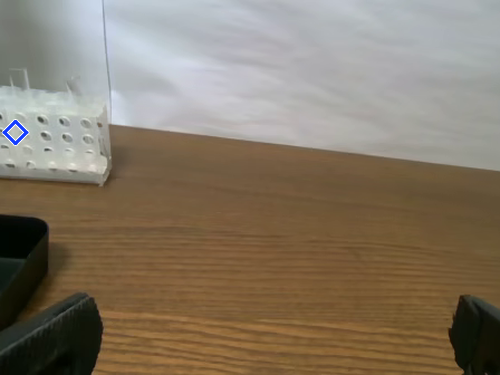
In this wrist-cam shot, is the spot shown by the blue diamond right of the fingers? no
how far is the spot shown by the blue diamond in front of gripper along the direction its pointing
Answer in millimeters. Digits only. 318
